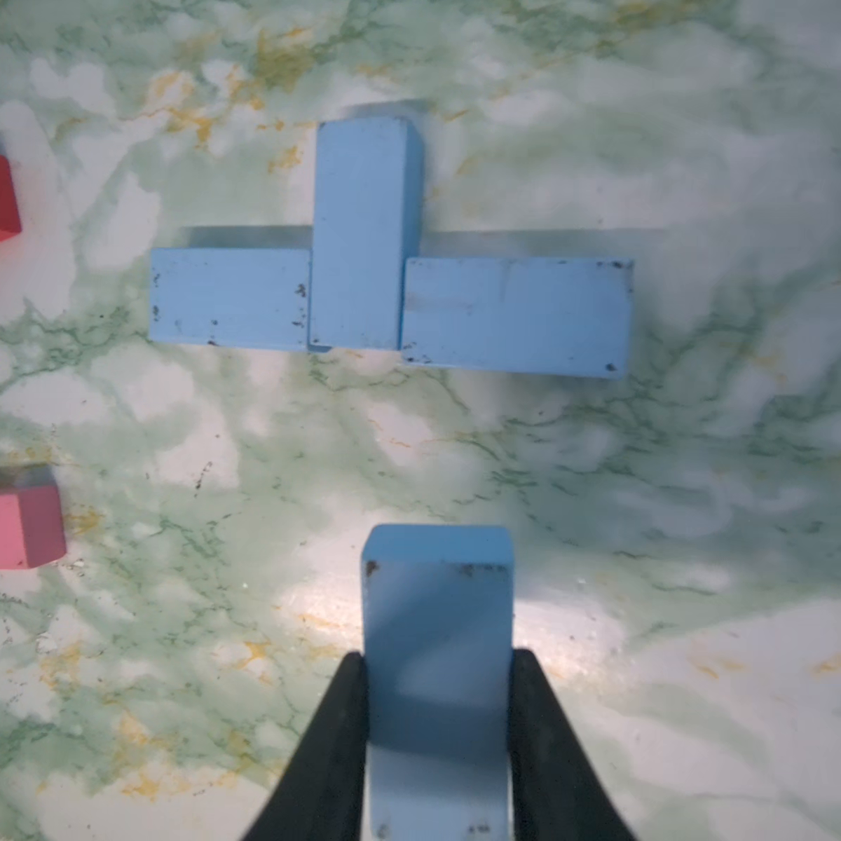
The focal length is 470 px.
the light-blue block at column 368, row 162, width
Measure in centimetres. Roughly is fine.
Looks like 3 cm.
